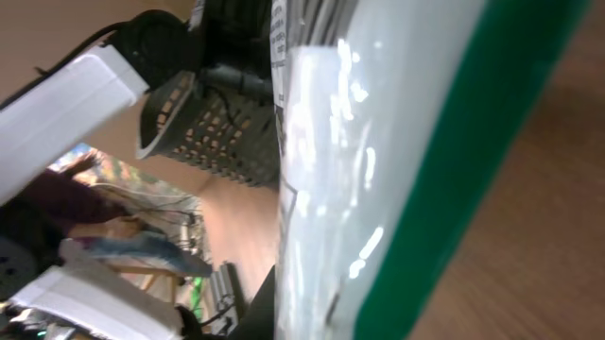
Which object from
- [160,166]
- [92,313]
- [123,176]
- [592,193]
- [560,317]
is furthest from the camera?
[123,176]

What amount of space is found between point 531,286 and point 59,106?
1.613ft

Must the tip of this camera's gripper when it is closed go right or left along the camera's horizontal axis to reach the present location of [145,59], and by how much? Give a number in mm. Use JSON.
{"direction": "left", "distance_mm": 146}

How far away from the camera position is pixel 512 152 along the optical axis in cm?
38.2

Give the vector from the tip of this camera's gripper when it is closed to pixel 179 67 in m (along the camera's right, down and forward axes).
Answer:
(-0.121, -0.137, 0.212)

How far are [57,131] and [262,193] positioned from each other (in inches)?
18.47

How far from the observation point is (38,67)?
687 mm

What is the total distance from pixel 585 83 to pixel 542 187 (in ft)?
0.457

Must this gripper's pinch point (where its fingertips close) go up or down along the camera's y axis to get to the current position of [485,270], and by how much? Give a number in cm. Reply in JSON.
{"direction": "down", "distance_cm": 8.1}

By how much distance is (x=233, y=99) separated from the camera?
446 millimetres

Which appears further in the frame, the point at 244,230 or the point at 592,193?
the point at 244,230

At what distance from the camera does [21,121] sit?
268mm

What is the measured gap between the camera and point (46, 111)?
0.898 ft

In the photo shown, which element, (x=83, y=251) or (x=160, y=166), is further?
(x=160, y=166)

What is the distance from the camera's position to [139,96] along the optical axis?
0.976 ft

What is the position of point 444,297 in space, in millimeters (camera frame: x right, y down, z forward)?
(172, 153, 361)

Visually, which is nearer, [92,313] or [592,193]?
[592,193]

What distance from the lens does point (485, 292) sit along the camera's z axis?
33.6cm

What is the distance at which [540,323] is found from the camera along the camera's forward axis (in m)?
0.295

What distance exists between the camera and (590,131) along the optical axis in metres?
0.336

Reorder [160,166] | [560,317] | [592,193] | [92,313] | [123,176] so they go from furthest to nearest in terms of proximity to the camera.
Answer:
[123,176]
[160,166]
[92,313]
[592,193]
[560,317]

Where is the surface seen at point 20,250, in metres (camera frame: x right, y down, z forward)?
(-0.260, 0.076, 0.283)

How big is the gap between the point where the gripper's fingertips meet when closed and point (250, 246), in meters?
0.589

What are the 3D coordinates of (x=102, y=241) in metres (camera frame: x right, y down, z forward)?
(-1.026, 0.378, 1.583)

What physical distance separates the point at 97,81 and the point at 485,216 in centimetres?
44.4

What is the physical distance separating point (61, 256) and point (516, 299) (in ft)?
1.589

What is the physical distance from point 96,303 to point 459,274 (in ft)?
1.403
